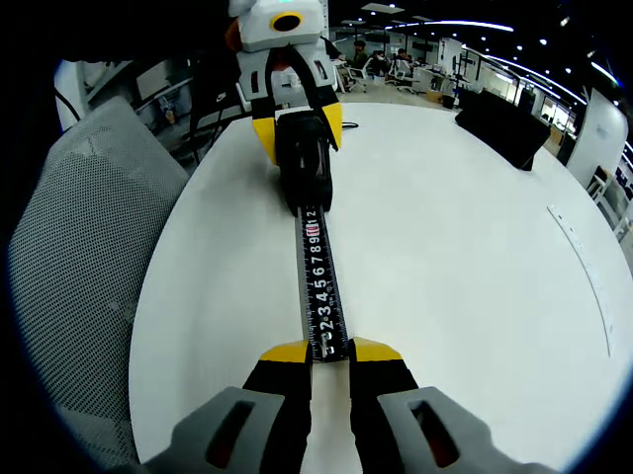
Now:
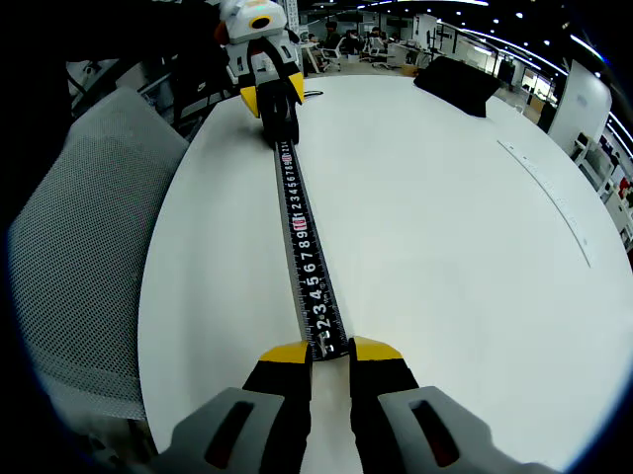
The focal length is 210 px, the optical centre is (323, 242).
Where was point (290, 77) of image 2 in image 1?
[324, 109]
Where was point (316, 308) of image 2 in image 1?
moved
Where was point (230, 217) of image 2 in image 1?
[230, 326]
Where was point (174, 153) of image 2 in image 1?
[173, 185]
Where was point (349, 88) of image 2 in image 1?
[386, 121]
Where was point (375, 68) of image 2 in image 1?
[400, 92]
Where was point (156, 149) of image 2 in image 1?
[149, 183]
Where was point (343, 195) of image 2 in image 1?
[386, 317]
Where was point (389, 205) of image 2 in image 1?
[441, 336]
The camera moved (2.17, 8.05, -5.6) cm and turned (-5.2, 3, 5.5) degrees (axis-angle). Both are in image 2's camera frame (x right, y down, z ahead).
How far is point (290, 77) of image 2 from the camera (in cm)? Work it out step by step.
Same point in image 1: (324, 109)
Lens distortion: too large to triangulate
Depth by eye ≈ 21.5 cm
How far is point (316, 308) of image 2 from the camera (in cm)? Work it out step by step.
Same point in image 1: it moved, so can't triangulate
Depth by eye ≈ 13.1 cm
